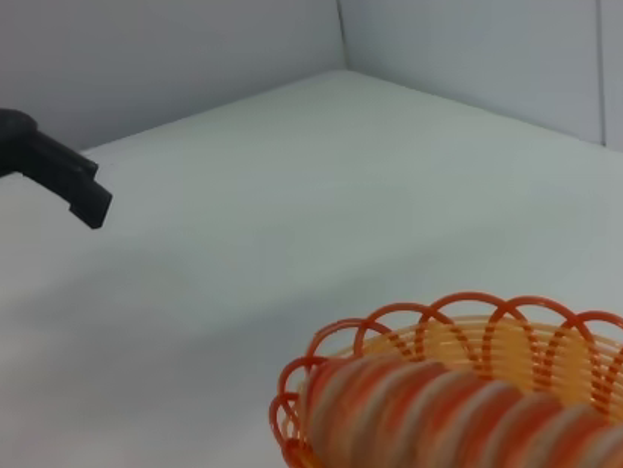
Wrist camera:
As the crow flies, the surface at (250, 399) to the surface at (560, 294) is 0.173 meters.
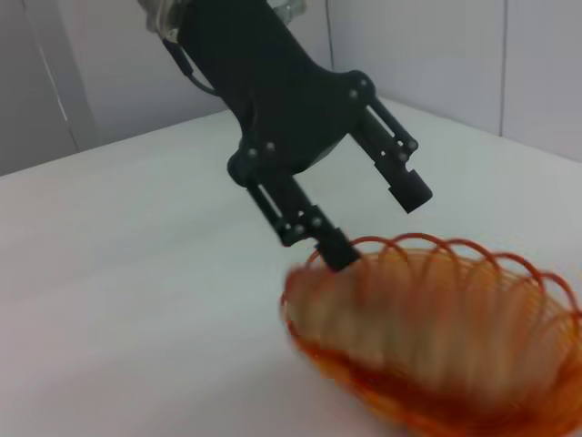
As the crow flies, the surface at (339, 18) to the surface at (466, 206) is 0.494 meters.
